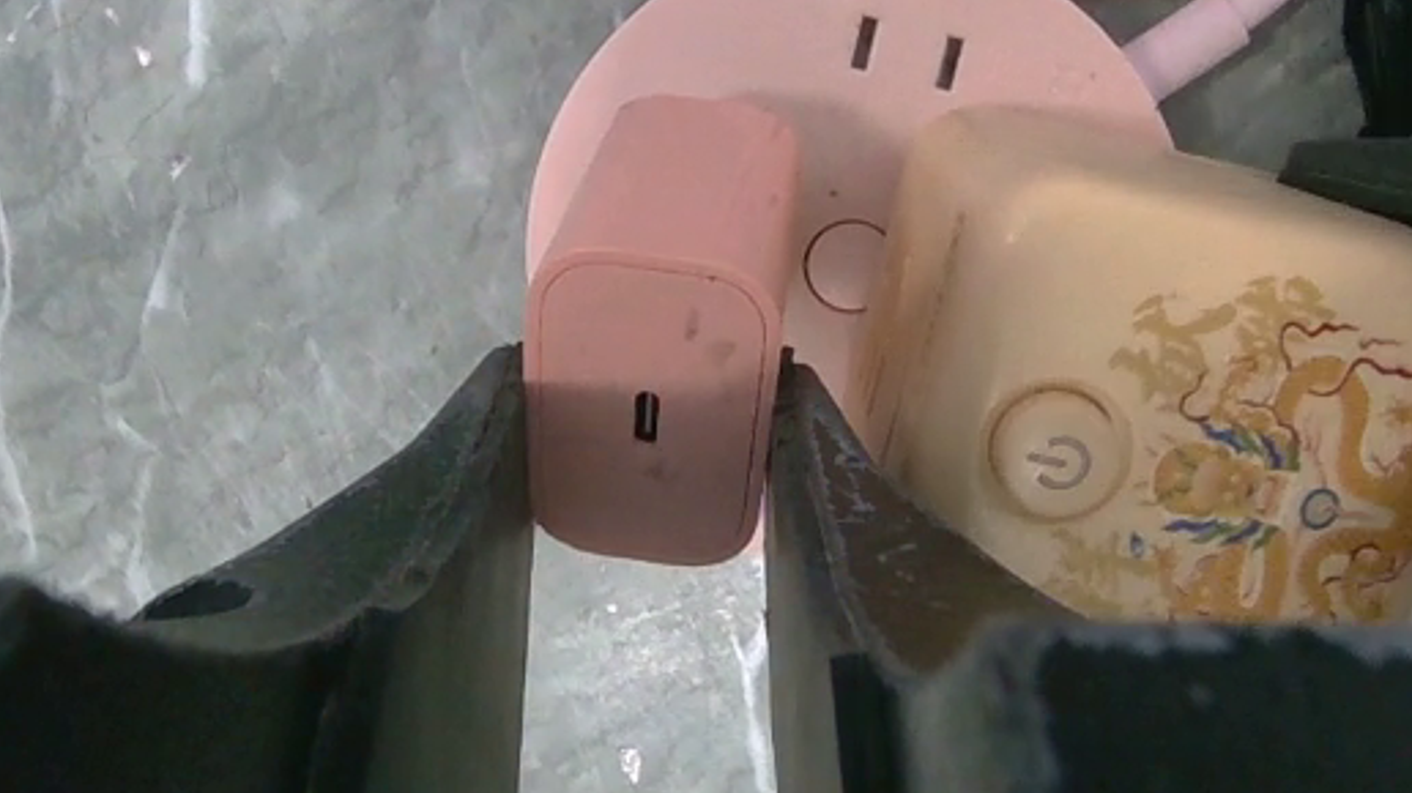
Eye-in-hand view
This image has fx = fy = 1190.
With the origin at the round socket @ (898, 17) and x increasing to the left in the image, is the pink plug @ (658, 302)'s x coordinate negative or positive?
Positive
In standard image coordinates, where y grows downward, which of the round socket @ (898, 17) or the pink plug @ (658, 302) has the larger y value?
The pink plug
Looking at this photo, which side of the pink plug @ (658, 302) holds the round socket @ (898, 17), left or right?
Right
